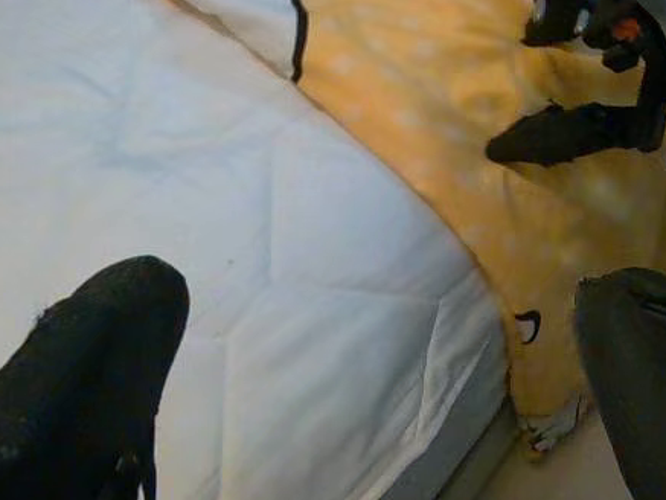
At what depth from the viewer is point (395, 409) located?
310 mm

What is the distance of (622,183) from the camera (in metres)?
0.380

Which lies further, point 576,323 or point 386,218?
point 386,218

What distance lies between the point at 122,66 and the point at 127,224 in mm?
119

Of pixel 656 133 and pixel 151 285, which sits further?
pixel 656 133

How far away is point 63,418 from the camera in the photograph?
6.4 centimetres

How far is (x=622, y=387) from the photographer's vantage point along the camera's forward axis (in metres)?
0.087

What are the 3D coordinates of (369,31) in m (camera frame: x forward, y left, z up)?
(0.350, -0.021, 0.123)

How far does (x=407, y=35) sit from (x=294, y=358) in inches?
7.40

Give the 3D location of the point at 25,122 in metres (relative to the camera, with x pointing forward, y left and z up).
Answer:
(0.370, 0.184, 0.076)

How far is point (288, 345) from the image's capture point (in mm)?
292

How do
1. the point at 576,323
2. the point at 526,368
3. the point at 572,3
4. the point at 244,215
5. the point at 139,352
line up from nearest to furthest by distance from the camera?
the point at 139,352
the point at 576,323
the point at 572,3
the point at 244,215
the point at 526,368

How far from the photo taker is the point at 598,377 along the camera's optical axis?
0.095 meters

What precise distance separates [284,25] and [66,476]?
0.332 meters

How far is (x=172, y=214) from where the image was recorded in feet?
1.045

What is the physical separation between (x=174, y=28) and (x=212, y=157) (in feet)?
0.365

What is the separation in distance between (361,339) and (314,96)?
0.137 metres

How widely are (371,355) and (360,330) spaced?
1.4 cm

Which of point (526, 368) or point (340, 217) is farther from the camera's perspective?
point (526, 368)

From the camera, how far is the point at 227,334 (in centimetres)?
29.1

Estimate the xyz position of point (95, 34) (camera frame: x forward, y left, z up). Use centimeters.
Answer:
(39.8, 15.3, 13.9)

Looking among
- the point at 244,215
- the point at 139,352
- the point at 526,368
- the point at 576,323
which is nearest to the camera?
the point at 139,352

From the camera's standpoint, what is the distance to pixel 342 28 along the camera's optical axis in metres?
0.353
